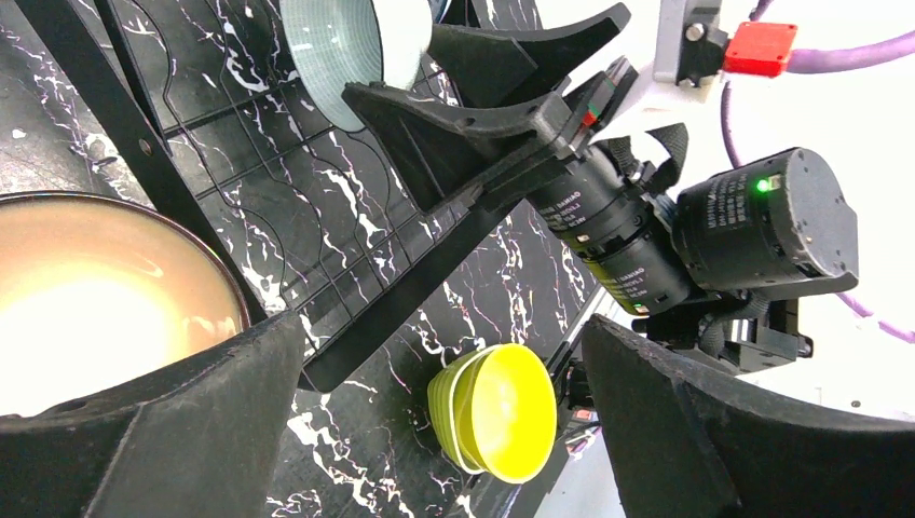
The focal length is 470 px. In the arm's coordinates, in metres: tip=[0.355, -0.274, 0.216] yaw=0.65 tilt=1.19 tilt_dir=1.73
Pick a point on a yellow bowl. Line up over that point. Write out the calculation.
Yellow bowl: pixel (503, 391)
Going straight down, the gripper lands at: (193, 311)
Error right in the picture ≈ 0.270 m
Error up in the picture ≈ -0.080 m
Picture right, in the arm's axes = (cos(yaw), sin(yaw)) = (cos(0.65), sin(0.65)) = (0.796, 0.605)
Picture up, in the arm's axes = (-sin(yaw), cos(yaw)) = (-0.605, 0.796)
Move = error right × picture right + error up × picture up = 0.270 × (0.796, 0.605) + (-0.080) × (-0.605, 0.796) = (0.263, 0.100) m
Target = tip + move = (0.355, -0.274) + (0.263, 0.100) = (0.618, -0.174) m
Distance to move = √(0.263² + 0.100²) = 0.281 m
Lined up to begin with (within 0.02 m)? 0.281 ≥ 0.02, so no
